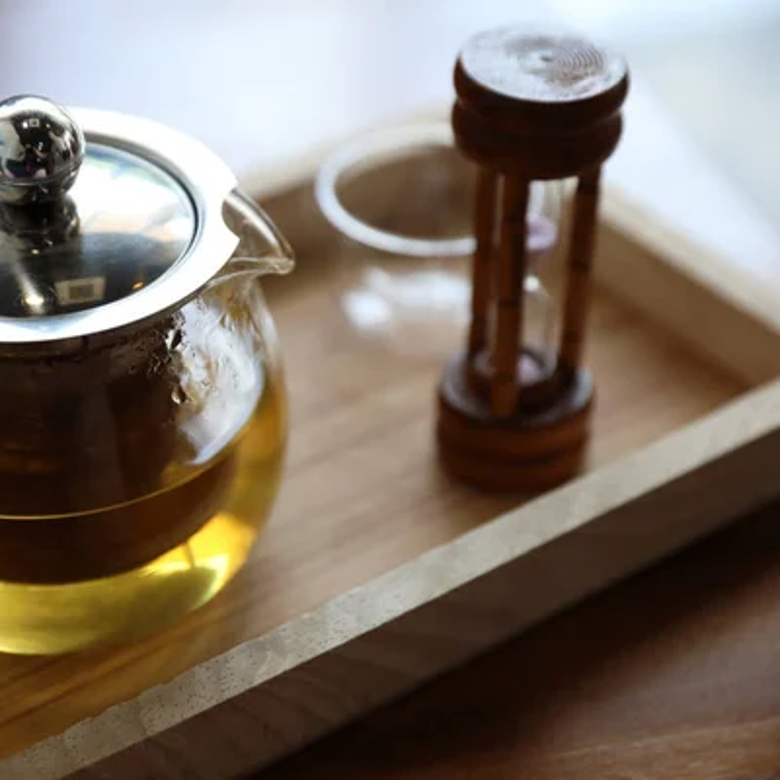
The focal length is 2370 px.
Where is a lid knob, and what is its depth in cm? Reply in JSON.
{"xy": [28, 151], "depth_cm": 52.9}
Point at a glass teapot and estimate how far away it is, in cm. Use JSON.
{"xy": [24, 371], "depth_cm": 53.6}
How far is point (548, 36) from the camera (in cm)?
60.0
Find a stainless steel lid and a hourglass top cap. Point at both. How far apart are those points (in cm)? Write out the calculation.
Stainless steel lid: pixel (34, 225), depth ≈ 54.1 cm
Hourglass top cap: pixel (541, 77), depth ≈ 58.2 cm
Offset in the image plane ≈ 12.8 cm
Depth offset = 58.2 − 54.1 = 4.1 cm
Distance = √(offset in the image plane² + depth offset²) = √(12.8² + 4.1²) = 13.4 cm
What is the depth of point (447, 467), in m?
0.65
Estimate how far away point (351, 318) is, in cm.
70.8
